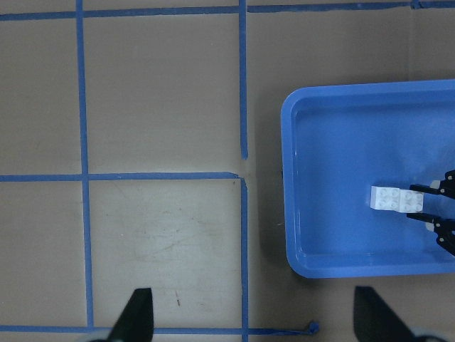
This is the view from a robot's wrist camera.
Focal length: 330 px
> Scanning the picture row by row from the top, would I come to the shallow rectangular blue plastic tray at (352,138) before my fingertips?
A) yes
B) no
A) yes
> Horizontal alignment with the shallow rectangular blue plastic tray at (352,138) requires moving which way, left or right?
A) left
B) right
B) right
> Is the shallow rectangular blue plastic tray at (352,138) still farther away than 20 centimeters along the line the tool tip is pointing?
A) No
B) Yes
B) Yes
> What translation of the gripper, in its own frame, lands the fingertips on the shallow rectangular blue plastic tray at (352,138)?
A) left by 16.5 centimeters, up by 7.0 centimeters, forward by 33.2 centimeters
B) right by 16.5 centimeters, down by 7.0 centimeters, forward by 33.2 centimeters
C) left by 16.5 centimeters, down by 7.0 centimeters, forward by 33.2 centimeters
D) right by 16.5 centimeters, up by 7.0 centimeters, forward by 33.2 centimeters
D) right by 16.5 centimeters, up by 7.0 centimeters, forward by 33.2 centimeters
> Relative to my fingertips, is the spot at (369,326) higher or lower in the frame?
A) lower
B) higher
A) lower
